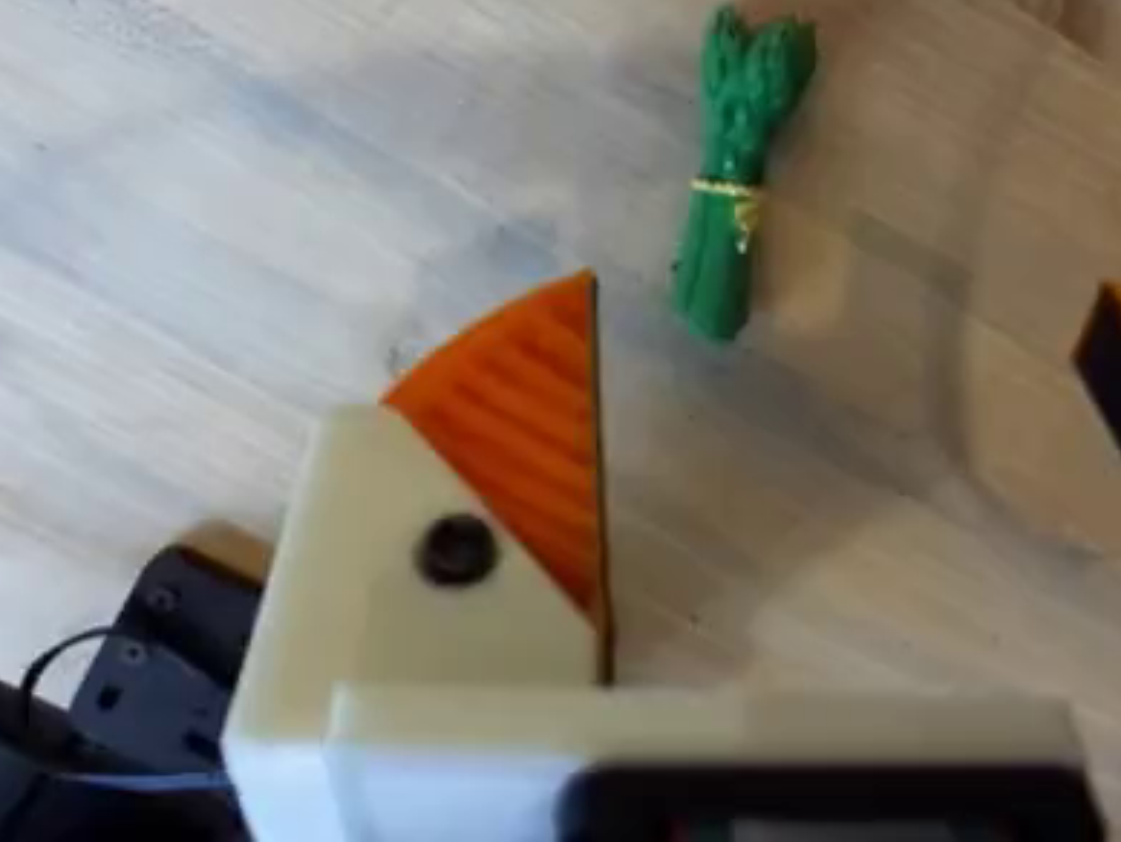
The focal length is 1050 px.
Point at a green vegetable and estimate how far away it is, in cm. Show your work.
Pixel: (736, 171)
Edge pixels: (711, 338), (763, 25)
Size in the image = sqrt((763 - 711)^2 + (338 - 25)^2) = 317 px
Real size: about 10.0 cm
Distance from the camera = focal length * real size / size in the image = 1050 * 10.0 / 317 = 33.1 cm
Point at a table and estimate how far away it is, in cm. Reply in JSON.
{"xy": [50, 154], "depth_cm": 33.3}
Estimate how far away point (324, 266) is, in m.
0.34
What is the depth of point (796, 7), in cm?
34.6
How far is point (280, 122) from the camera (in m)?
0.34
